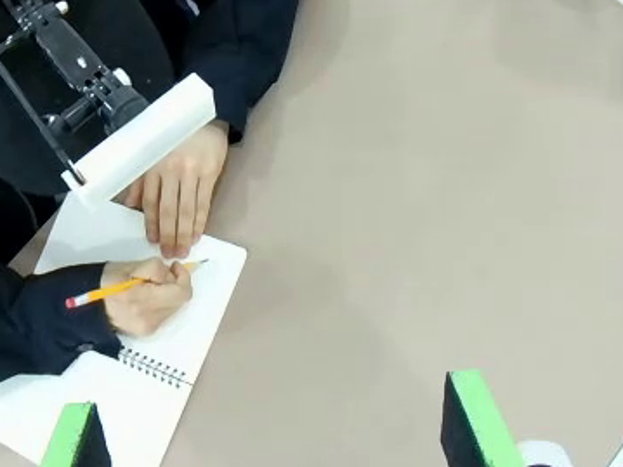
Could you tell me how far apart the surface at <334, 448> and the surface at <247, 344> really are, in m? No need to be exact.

0.13 m

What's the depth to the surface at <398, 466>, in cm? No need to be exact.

55 cm

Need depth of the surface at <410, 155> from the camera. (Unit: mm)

626 mm

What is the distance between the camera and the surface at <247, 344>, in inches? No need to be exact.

23 in

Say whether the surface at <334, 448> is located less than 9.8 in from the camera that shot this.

No

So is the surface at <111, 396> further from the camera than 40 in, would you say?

No

